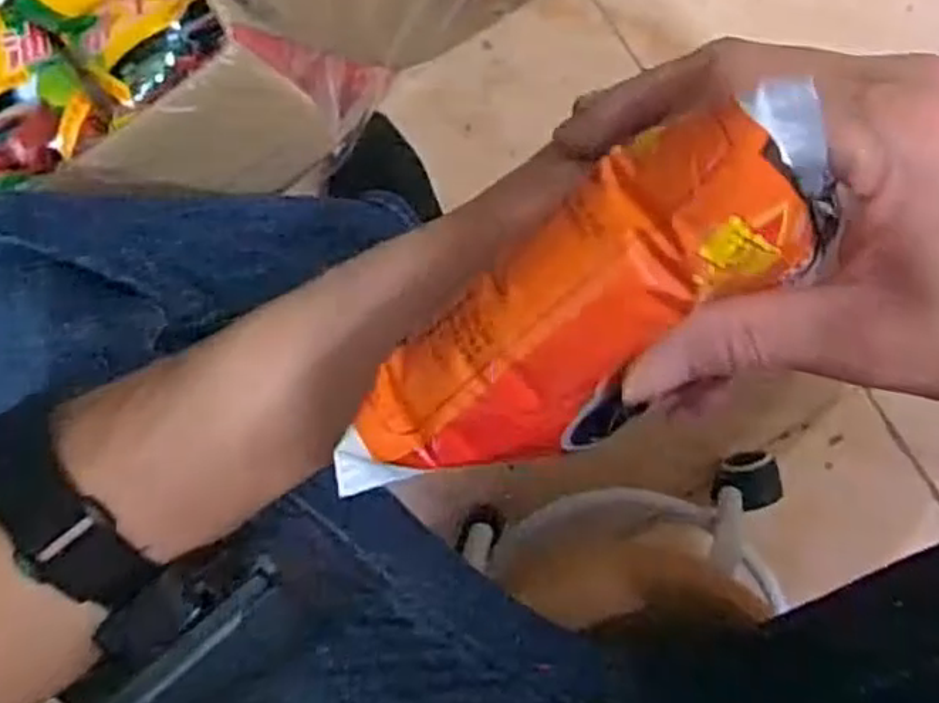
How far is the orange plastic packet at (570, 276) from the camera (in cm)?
20.9
